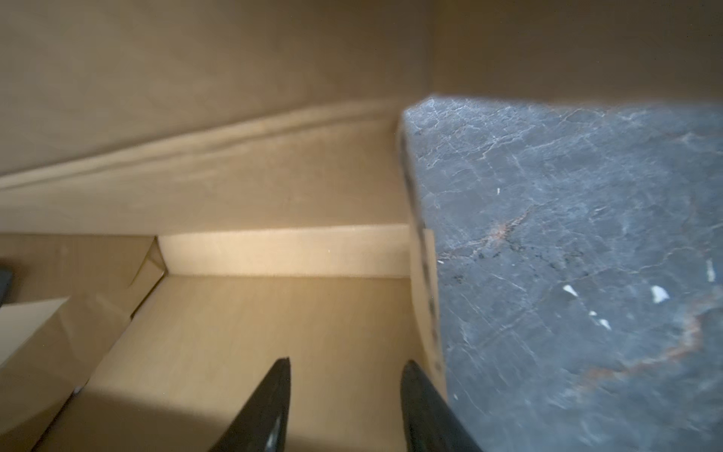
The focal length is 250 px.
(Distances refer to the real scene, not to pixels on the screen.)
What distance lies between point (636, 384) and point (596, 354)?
0.020 metres

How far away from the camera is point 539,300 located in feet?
0.589

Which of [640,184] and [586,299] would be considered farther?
[640,184]

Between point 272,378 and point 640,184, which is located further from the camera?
point 640,184

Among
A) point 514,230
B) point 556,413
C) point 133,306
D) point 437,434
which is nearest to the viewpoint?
point 437,434

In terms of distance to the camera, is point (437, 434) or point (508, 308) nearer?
point (437, 434)

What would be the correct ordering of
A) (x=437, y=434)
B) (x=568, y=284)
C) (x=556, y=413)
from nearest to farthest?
(x=437, y=434), (x=556, y=413), (x=568, y=284)

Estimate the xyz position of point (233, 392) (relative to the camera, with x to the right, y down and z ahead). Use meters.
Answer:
(-0.078, 0.108, 0.177)

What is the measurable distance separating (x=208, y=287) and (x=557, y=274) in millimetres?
292

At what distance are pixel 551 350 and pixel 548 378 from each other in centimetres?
1.6

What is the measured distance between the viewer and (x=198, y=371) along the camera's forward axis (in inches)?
7.61

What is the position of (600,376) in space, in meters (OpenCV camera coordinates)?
(0.157, 0.085, 0.156)

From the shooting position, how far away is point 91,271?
20.2cm

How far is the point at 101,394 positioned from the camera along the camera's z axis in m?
0.200

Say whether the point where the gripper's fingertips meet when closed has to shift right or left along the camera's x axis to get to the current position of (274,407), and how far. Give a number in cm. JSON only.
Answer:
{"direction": "left", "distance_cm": 1.9}

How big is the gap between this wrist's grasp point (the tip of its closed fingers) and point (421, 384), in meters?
0.031

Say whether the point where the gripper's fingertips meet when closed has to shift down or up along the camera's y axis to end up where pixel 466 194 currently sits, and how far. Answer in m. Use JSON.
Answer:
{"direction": "up", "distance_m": 0.077}

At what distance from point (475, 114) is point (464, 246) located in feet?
0.454

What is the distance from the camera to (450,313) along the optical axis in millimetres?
191

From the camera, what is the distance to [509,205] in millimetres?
213

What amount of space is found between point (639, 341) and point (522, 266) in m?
0.070

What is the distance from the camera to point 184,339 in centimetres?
21.4

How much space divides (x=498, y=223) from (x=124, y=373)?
1.069 feet

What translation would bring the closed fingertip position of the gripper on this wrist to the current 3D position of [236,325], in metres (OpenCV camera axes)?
(-0.090, 0.027, 0.118)

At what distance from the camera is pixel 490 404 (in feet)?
0.536

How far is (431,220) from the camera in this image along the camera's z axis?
0.742ft

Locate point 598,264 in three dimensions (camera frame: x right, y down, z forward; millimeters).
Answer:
(179, 25, 179)
